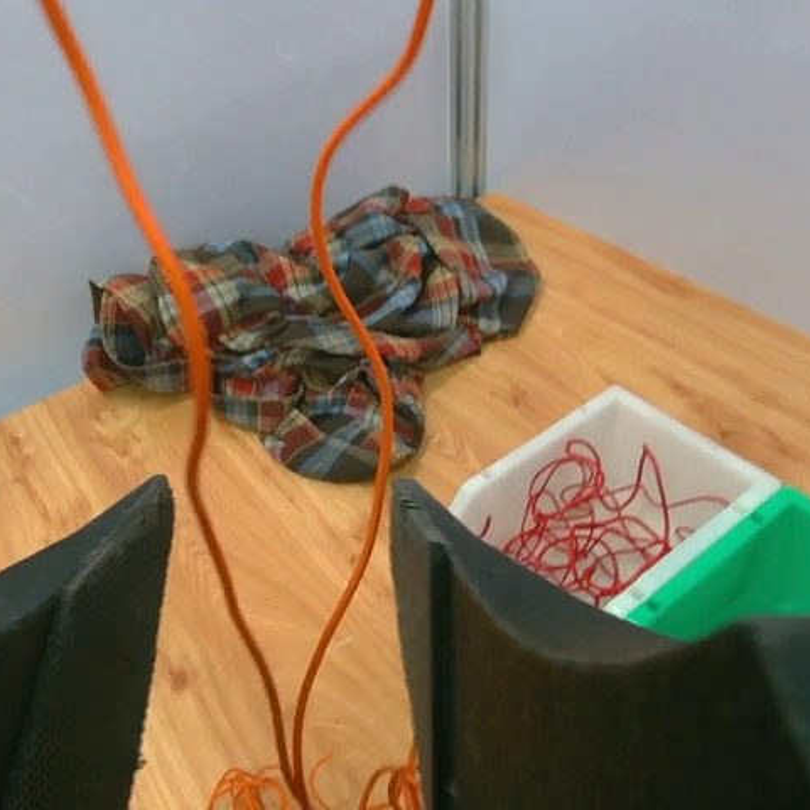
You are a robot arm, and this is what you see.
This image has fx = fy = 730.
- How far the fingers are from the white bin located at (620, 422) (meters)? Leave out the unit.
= 0.401
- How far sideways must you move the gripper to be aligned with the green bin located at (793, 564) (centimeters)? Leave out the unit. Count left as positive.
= -29.0
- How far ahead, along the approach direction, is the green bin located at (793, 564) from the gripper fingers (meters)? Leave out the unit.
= 0.121
